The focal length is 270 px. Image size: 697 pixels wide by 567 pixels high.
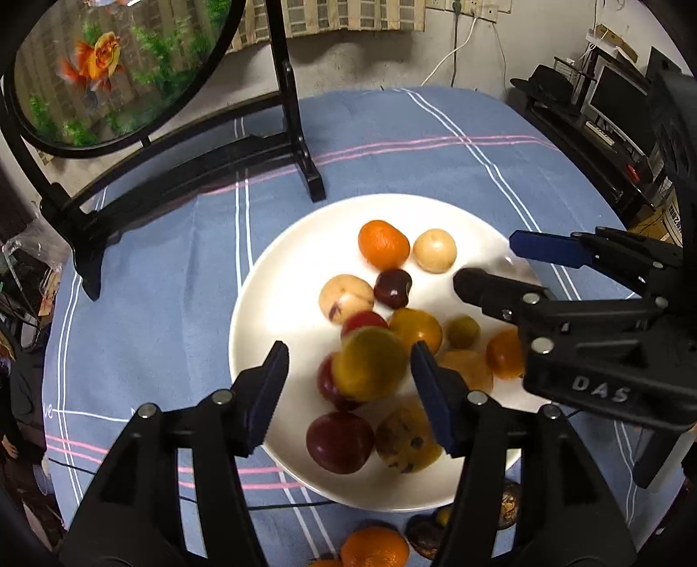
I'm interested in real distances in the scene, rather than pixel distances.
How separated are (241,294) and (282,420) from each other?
3.81 inches

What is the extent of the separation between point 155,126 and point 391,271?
28.5 centimetres

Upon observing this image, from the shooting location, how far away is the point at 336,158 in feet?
1.030

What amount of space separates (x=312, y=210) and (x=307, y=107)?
242mm

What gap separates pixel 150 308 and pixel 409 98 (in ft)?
1.594

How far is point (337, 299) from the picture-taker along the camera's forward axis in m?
0.188

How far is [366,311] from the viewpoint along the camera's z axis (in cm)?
18.2

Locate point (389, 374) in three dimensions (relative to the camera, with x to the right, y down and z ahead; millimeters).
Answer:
(21, 50, 130)

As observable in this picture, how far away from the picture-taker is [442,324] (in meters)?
0.203

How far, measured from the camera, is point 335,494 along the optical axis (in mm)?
121

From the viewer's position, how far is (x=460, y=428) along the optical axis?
0.064 meters

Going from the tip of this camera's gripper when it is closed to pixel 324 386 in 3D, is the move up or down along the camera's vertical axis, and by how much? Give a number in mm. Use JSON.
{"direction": "down", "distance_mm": 33}

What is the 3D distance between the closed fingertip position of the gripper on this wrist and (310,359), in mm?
74

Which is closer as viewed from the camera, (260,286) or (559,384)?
(559,384)

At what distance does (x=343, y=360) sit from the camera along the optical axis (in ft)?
0.435

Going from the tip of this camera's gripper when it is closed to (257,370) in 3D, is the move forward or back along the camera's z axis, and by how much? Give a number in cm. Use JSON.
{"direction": "back", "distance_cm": 3.8}

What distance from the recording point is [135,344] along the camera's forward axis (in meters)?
0.202

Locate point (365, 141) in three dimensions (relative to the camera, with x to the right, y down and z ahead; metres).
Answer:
(0.023, -0.178, 0.324)

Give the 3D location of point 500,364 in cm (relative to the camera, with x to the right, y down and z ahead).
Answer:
(10.8, 6.2, 16.0)

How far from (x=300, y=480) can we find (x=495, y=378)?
15.9 cm

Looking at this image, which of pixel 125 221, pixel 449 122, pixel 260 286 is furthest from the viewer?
pixel 449 122

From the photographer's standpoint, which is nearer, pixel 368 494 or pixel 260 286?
pixel 368 494

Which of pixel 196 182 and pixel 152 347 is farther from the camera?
pixel 196 182

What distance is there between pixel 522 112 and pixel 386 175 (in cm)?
111.1

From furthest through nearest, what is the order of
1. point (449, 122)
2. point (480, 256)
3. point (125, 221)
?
point (449, 122) → point (125, 221) → point (480, 256)

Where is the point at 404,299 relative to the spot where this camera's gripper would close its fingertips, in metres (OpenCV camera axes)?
(0.043, -0.017, 0.067)

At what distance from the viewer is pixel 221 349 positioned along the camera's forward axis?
0.656 ft
